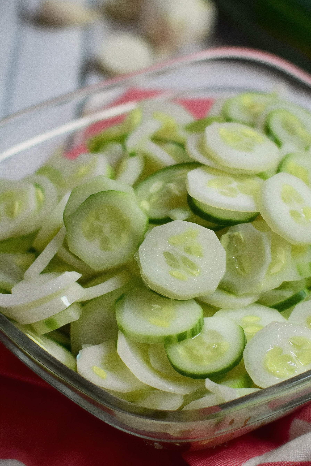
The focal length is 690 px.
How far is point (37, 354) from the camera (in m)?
0.304
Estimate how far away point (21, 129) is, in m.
0.449
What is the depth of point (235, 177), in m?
0.349
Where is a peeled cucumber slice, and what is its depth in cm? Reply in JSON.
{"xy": [182, 260], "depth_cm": 31.9}
